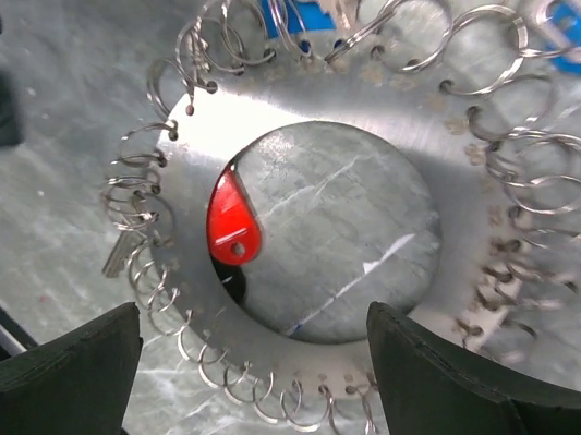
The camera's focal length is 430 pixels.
### Name the horizontal side of the blue-headed key at column 572, row 26, as seen in the picture, where the gripper is.
Left

### What displacement of the red-headed key at column 233, row 233, in camera-frame left/right, up/down and forward/back, would make it coincide with the blue-headed key at column 572, row 26? [centimetres]
Right: 9.7 centimetres, up: 5.4 centimetres, back: 5.2 centimetres

